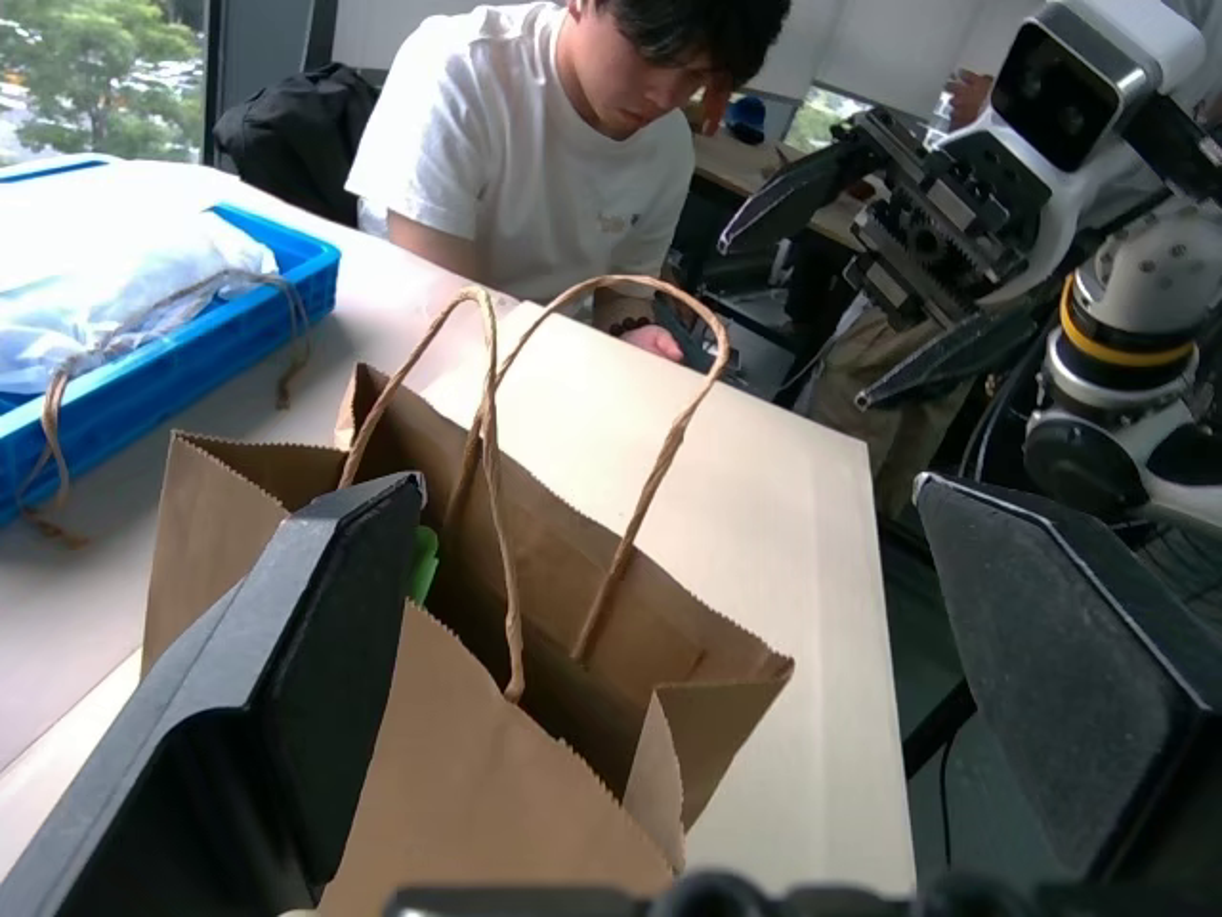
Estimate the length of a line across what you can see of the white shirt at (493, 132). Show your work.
Actual size ≈ 40.0 cm
Edge pixels: (386, 88), (681, 211)
Size in pixels = sqrt((681 - 386)^2 + (211 - 88)^2) = 320 px
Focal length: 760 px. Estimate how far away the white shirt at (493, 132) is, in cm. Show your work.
Distance = focal length * actual size / size in pixels = 760 * 40.0 / 320 = 95.0 cm
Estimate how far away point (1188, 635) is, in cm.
6.3
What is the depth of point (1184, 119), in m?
0.232
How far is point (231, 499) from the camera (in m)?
0.214
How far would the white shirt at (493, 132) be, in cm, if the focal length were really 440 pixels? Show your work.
Distance = focal length * actual size / size in pixels = 440 * 40.0 / 320 = 55.0 cm
